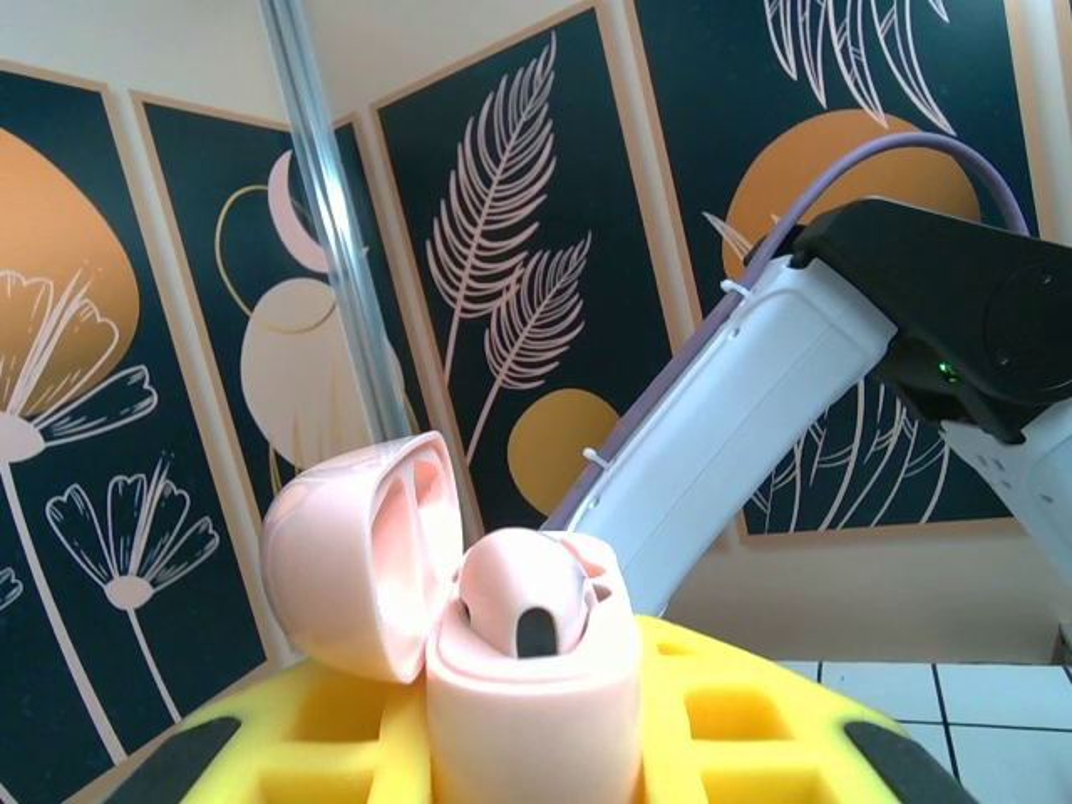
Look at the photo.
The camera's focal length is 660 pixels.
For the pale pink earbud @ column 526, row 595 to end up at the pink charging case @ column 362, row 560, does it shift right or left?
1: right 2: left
2
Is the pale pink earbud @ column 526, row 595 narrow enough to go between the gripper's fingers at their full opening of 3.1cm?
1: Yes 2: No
1
